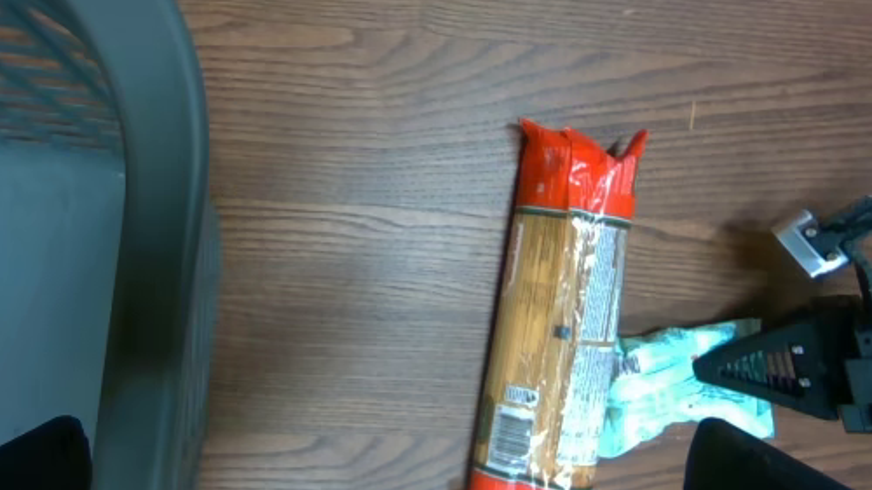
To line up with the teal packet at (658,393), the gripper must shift right.
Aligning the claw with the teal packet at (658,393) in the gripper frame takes 19.3 centimeters right and 18.8 centimeters down.
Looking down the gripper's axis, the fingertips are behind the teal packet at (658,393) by 23.5 centimeters.
